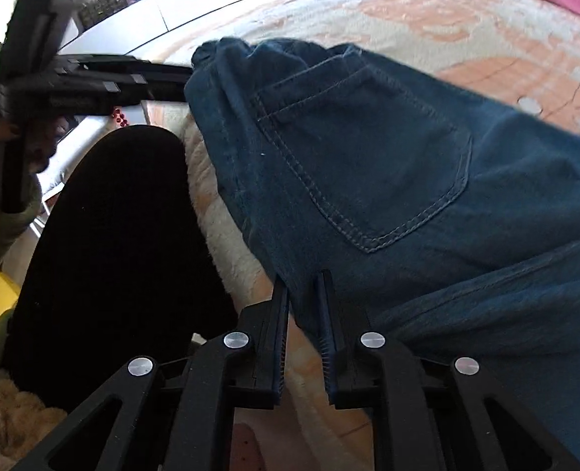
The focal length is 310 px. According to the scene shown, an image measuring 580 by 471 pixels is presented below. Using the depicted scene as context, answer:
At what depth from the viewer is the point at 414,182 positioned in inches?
5.57

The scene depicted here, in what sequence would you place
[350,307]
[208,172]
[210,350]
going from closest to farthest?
[210,350] < [350,307] < [208,172]

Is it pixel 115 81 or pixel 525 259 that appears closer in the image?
pixel 525 259

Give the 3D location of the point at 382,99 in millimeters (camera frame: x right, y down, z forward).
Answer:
(55, -80, 163)

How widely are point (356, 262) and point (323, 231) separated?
0.070ft

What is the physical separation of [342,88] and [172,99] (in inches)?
4.32

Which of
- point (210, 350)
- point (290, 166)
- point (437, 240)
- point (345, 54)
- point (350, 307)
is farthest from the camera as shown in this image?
point (345, 54)

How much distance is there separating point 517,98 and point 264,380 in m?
0.281

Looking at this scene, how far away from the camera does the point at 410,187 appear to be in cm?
14.1

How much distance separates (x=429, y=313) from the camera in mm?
111

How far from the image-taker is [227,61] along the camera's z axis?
15.6cm

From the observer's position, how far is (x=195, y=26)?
1042 mm

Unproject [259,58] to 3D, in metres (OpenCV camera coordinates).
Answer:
(-0.019, -0.103, 0.158)

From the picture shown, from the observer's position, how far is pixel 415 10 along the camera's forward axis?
346 millimetres

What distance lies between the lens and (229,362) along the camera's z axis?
0.234 ft

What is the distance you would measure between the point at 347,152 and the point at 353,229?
4.2 centimetres

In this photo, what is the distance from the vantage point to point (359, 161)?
0.493ft

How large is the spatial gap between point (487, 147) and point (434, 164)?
0.035 meters

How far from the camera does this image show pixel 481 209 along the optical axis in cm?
12.1

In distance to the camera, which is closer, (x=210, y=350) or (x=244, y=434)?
(x=210, y=350)

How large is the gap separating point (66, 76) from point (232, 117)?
111 mm

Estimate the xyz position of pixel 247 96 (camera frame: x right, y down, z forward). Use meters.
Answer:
(-0.023, -0.075, 0.152)
